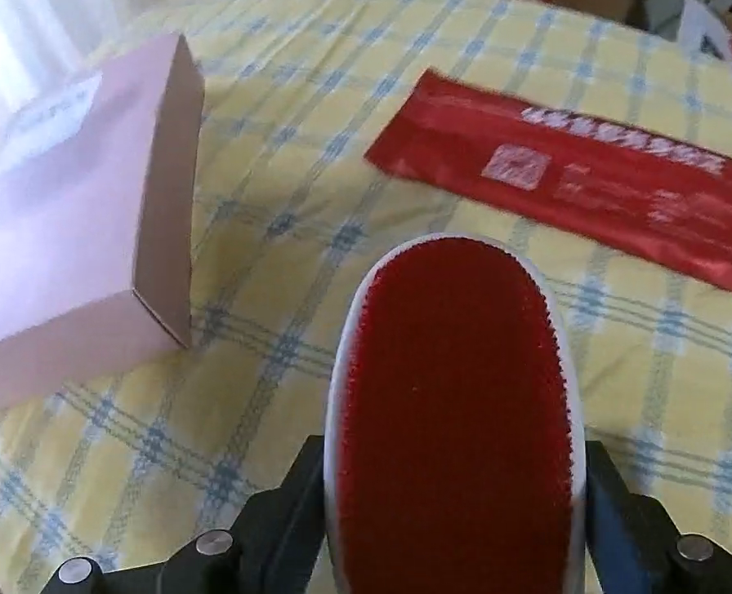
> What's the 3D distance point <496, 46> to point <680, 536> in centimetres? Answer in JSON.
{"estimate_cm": 24.9}
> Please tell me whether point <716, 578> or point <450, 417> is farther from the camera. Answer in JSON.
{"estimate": "point <450, 417>"}
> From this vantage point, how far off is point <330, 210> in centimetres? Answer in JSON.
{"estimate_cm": 19.2}
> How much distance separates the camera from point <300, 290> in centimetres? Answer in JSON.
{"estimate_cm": 17.5}
